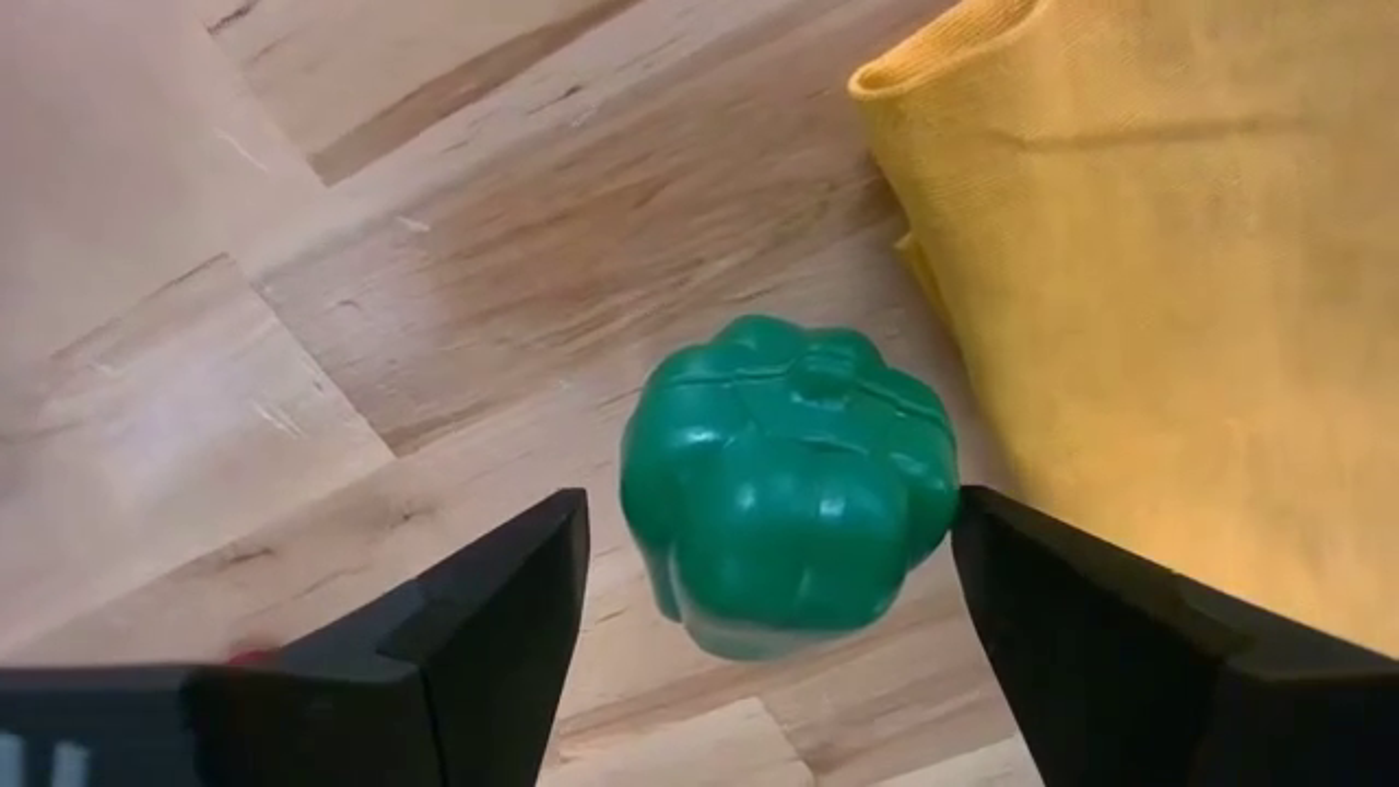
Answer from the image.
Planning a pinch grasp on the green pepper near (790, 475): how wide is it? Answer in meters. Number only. 0.05
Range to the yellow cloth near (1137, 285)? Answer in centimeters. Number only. 10
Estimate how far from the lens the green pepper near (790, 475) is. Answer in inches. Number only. 3
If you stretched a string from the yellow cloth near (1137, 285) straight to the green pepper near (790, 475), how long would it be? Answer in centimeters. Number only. 6
